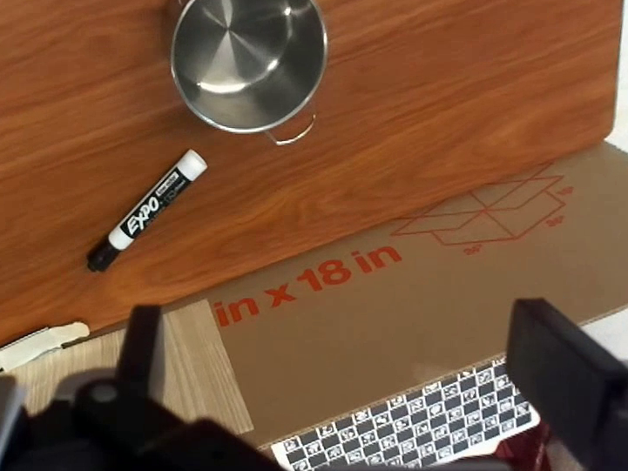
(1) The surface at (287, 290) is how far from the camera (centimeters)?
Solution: Somewhere near 50.8 cm.
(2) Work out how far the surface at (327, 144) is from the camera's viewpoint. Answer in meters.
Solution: Depth: 0.494 m.
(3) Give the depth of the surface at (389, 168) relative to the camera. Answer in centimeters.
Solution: Roughly 52.2 cm from the viewpoint.
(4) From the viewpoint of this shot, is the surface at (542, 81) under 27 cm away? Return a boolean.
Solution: false
